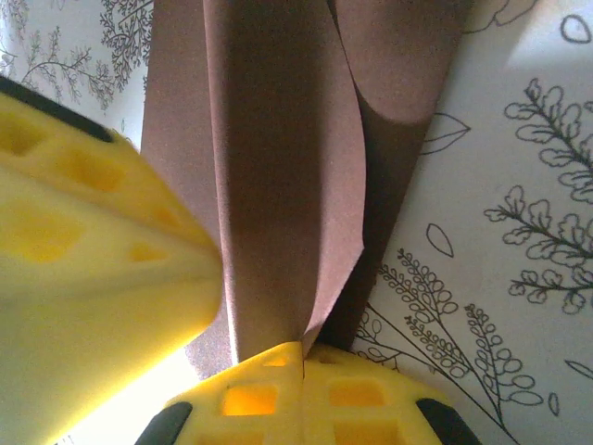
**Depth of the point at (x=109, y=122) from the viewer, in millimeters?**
It's about 143 millimeters away.

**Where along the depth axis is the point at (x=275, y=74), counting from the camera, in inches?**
Around 3.2 inches.

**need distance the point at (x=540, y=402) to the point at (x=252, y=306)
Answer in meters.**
Estimated: 0.066 meters.

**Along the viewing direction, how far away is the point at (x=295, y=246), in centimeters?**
Maybe 8.6 centimeters.

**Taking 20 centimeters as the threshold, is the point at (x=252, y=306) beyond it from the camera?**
No.

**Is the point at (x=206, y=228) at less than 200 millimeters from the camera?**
Yes.

